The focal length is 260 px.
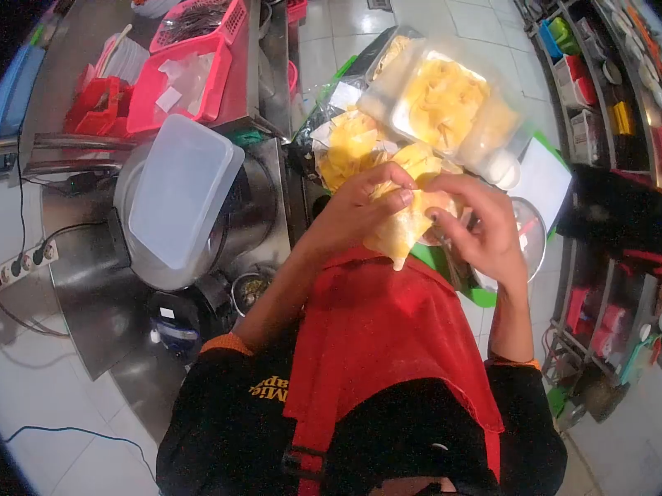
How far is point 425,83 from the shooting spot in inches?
16.27

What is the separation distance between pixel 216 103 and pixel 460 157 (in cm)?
56.3

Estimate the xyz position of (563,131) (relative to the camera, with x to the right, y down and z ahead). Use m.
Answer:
(1.535, -0.821, 1.022)

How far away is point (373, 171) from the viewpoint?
260 millimetres

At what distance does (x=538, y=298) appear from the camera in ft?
4.848

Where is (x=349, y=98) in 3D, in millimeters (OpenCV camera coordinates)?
(37, -349, 517)

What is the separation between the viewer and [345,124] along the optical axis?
51.0 cm

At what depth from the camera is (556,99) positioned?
0.998 metres

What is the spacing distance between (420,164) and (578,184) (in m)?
1.658

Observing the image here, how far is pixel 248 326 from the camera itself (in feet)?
1.099

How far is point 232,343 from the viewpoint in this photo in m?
0.326

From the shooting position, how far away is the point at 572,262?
1138mm

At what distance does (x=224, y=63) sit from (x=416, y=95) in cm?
45.3

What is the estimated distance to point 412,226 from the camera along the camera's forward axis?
0.879 feet

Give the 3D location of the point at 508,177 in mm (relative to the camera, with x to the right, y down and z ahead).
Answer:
(409, -170, 471)

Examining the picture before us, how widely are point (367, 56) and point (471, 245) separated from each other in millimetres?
521
